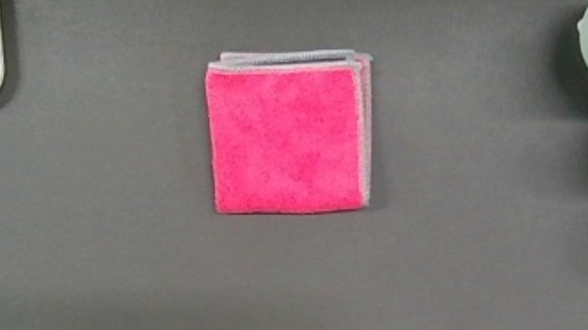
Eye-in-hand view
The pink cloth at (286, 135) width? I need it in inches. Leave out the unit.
4.8
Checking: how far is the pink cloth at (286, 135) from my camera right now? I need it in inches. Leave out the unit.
20.7
